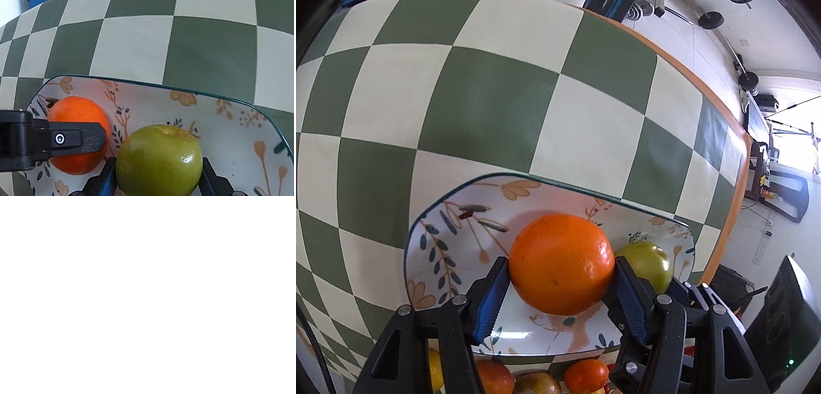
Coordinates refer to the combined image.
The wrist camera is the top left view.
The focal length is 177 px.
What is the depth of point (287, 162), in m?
0.092
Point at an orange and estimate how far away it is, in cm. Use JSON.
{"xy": [78, 116], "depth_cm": 11.7}
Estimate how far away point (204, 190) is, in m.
0.096
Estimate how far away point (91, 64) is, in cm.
16.7
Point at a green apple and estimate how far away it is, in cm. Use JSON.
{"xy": [158, 168], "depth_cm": 8.8}
